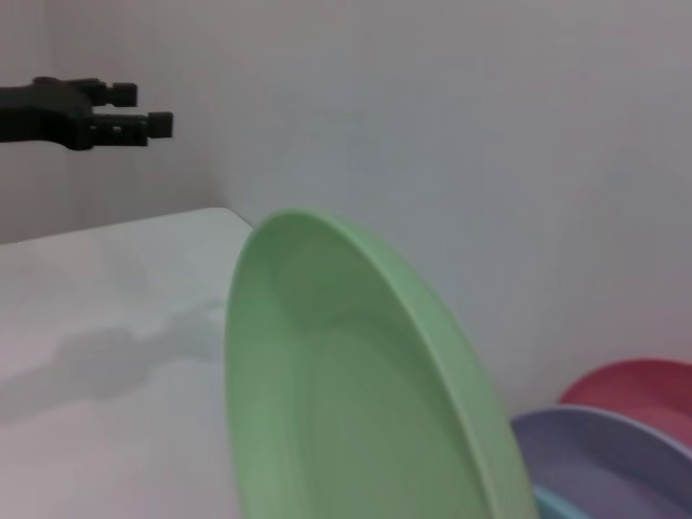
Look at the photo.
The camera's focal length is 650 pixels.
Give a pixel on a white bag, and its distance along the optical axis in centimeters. This image doesn't seem to have a white bag in it.
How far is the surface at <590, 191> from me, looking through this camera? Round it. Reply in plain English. The depth of the surface at <590, 191> is 46 cm.
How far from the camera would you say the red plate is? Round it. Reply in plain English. The distance from the camera to the red plate is 42 cm.
